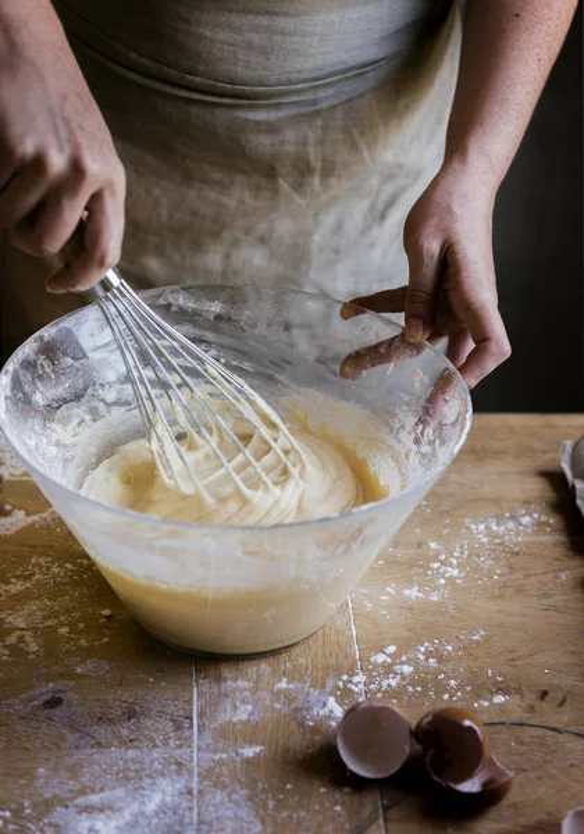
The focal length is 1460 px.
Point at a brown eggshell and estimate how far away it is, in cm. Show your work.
Pixel: (374, 738)
Edge pixels: (371, 777), (376, 698)
Span in pixels = sqrt((376 - 371)^2 + (777 - 698)^2) = 79 px
Real span: about 4.2 cm
Depth = focal length * real span / span in pixels = 1460 * 4.2 / 79 = 77.6 cm
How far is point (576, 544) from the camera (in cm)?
95.7
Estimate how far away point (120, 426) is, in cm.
97.7
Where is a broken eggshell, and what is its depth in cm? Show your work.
Pixel: (460, 754)
Edge pixels: (426, 715), (502, 797)
Span in pixels = sqrt((502 - 426)^2 + (797 - 715)^2) = 112 px
Real span: about 5.9 cm
Depth = focal length * real span / span in pixels = 1460 * 5.9 / 112 = 76.9 cm
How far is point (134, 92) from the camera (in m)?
1.05
